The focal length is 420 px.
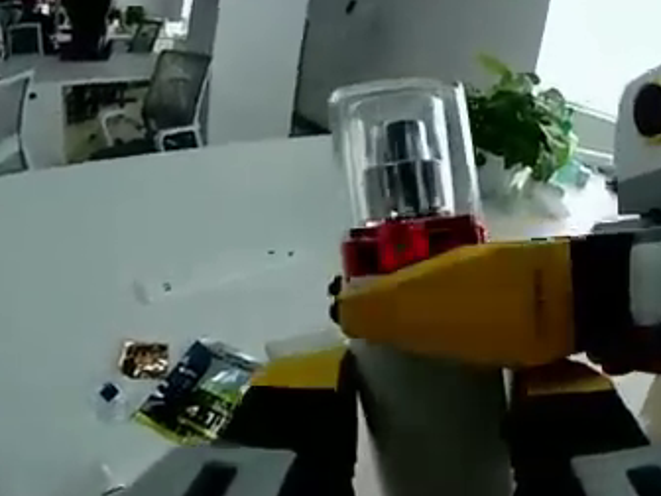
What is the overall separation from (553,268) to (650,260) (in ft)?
0.078

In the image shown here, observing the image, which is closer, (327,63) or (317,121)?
(327,63)

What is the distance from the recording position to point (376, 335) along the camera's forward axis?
0.087m

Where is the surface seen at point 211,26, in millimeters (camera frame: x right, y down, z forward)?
(-909, -1450, 2518)

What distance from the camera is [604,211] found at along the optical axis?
1028 mm

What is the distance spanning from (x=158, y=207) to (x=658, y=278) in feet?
2.856

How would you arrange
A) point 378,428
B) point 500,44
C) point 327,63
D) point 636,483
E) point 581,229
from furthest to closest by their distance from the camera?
point 327,63
point 500,44
point 581,229
point 378,428
point 636,483

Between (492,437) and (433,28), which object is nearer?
(492,437)

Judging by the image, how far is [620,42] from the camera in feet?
5.563

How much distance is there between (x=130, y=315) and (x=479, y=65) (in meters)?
2.613

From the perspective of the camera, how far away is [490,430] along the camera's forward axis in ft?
0.295

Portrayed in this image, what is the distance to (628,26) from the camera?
63.91 inches

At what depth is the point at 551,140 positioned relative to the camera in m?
0.893

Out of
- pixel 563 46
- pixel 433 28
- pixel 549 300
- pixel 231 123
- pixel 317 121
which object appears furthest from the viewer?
pixel 317 121

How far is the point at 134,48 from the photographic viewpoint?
10.650ft

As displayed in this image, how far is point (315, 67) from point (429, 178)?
3932mm

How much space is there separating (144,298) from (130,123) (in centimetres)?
188.2

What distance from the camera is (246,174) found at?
1.020 metres

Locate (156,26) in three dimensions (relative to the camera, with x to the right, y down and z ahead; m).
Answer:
(-1.726, -1.862, 3.196)

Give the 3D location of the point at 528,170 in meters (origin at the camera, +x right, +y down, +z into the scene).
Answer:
(0.536, -0.204, 1.025)

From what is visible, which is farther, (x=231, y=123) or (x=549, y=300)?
(x=231, y=123)

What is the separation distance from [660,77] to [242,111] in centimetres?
305.9

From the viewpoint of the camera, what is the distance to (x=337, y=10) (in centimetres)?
328.6
